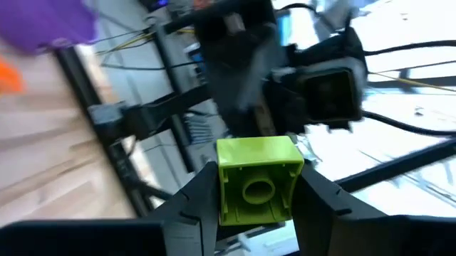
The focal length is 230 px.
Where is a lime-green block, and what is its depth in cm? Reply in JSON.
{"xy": [260, 161], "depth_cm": 8.3}
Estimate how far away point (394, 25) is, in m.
2.935
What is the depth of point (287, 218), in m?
0.093
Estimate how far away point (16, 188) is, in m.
0.373
